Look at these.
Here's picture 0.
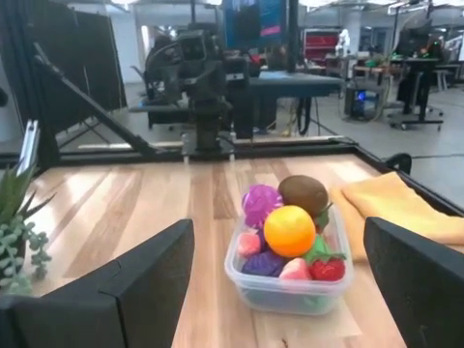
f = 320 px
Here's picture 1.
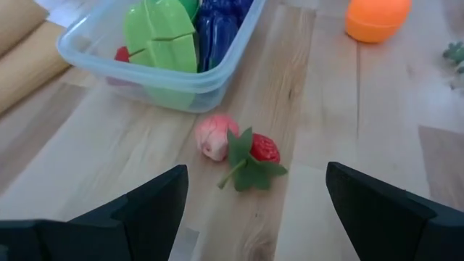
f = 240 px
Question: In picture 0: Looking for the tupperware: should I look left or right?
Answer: right

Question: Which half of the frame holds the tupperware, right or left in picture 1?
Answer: left

